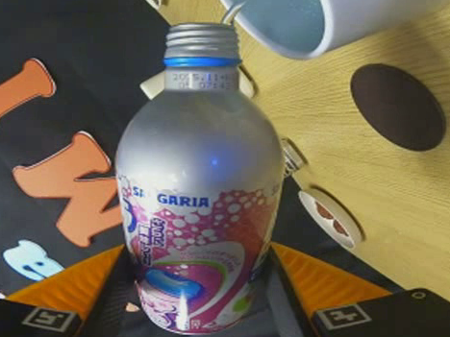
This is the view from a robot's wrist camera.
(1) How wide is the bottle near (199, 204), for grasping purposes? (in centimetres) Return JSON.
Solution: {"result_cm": 5.7}
